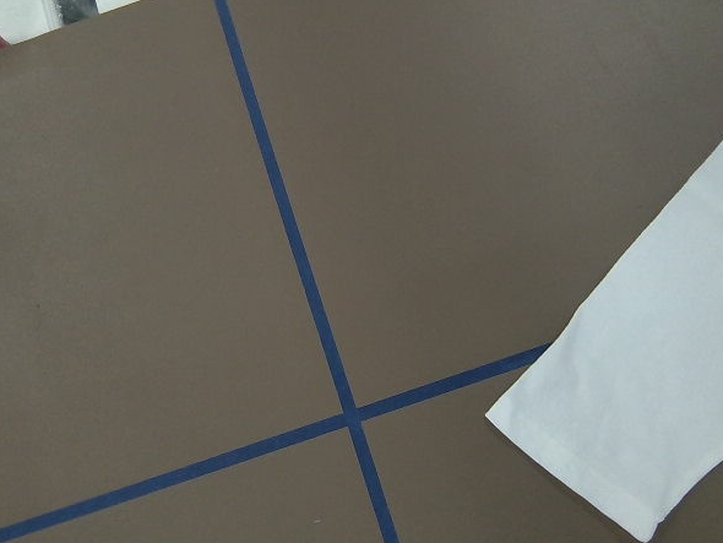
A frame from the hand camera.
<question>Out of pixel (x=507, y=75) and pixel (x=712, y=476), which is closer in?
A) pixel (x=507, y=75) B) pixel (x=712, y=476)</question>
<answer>B</answer>
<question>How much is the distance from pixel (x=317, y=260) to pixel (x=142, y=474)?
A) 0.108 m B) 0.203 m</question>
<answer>B</answer>
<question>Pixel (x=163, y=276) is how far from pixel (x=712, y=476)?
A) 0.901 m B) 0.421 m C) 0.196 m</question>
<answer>B</answer>
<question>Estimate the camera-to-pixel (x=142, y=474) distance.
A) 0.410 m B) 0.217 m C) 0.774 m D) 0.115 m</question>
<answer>A</answer>
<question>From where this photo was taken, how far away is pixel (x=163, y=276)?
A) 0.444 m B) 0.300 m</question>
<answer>A</answer>
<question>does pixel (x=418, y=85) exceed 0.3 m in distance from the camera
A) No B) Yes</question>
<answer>B</answer>
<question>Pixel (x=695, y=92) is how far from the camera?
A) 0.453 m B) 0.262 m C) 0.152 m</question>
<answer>A</answer>
